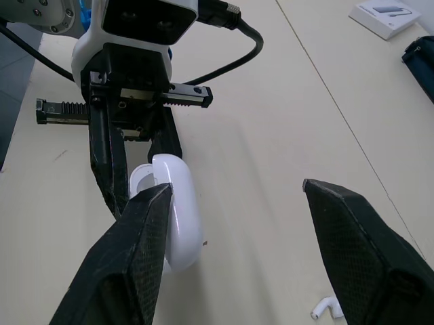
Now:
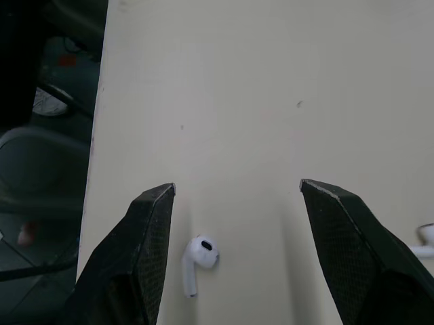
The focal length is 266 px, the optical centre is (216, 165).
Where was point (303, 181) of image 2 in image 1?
on the gripper
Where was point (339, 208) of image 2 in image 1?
on the gripper
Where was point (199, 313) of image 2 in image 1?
out of view
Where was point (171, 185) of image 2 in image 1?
on the gripper
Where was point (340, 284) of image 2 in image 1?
on the gripper
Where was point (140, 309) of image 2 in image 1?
on the gripper
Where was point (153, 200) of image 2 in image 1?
on the gripper
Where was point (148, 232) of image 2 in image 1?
on the gripper
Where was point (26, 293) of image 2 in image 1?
out of view
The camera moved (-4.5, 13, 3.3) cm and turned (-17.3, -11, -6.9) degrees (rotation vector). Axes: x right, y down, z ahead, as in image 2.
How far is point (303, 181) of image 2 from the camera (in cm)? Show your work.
Match in image 1: it moves with the camera, so can't triangulate
Depth ≈ 10.6 cm
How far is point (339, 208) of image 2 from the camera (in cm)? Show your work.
Match in image 1: it moves with the camera, so can't triangulate
Depth ≈ 7.4 cm
